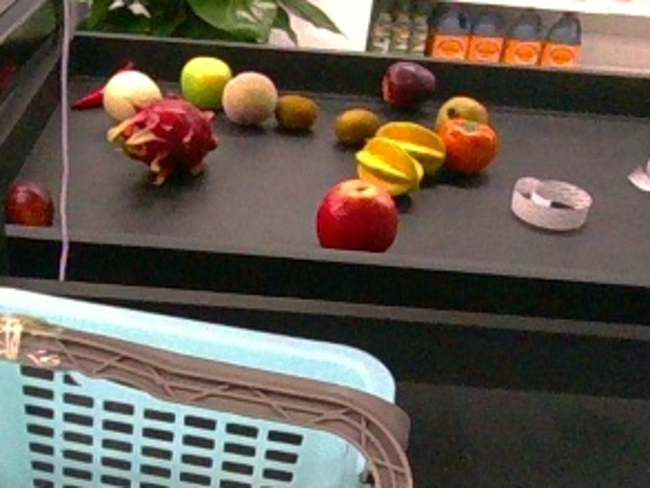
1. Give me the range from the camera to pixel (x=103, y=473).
58 centimetres
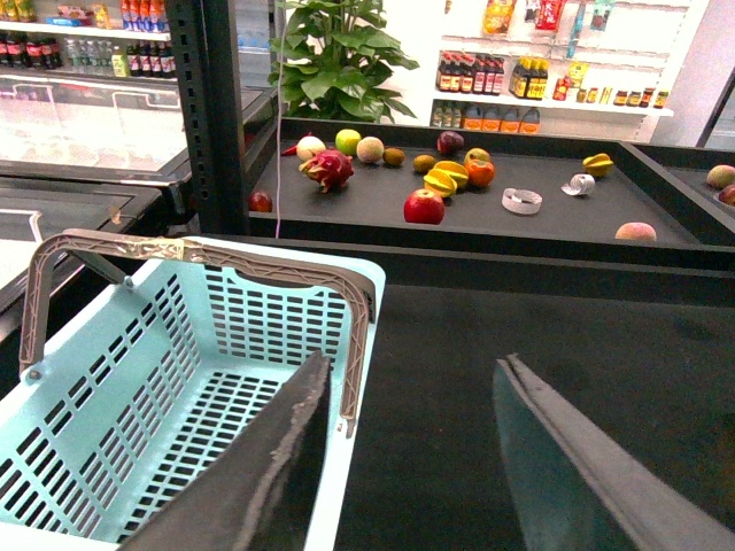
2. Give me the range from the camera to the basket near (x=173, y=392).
59 centimetres
